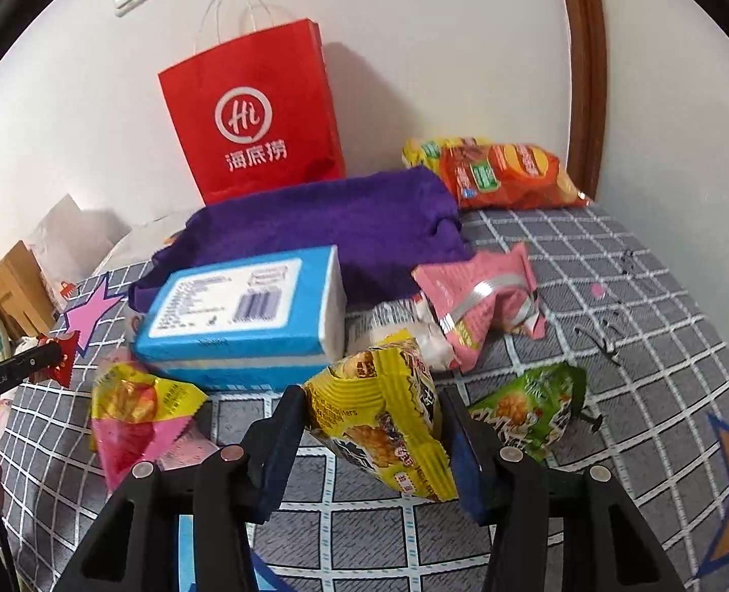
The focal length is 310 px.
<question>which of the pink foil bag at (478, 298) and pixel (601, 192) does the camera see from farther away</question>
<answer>Pixel (601, 192)</answer>
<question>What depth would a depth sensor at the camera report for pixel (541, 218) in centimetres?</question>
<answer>Approx. 33.6 cm</answer>
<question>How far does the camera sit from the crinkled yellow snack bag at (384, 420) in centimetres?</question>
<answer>Approx. 9.0 cm</answer>
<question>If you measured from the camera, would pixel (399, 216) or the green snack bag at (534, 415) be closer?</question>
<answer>The green snack bag at (534, 415)</answer>
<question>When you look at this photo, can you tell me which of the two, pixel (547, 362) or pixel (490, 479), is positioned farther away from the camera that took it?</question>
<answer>Pixel (547, 362)</answer>
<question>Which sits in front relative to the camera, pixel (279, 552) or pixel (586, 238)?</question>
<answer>Pixel (279, 552)</answer>
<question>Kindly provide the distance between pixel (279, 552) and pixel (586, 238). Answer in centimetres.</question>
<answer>Approx. 40.9 cm</answer>
